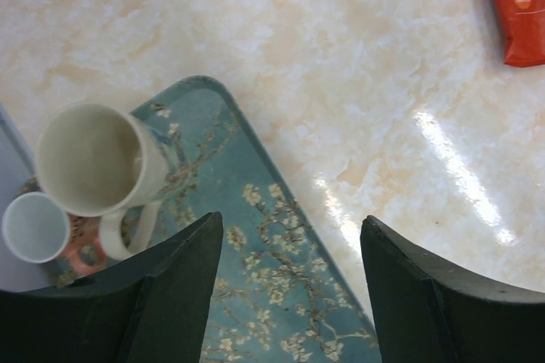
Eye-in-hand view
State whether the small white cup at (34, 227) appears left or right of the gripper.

left

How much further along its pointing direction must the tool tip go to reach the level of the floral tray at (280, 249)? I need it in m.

0.108 m

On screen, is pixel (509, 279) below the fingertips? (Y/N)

Y

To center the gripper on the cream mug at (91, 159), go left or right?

left

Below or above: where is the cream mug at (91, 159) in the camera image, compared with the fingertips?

above

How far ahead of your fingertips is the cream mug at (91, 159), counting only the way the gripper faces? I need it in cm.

13.8 cm

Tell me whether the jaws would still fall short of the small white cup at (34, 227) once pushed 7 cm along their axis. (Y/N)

Y

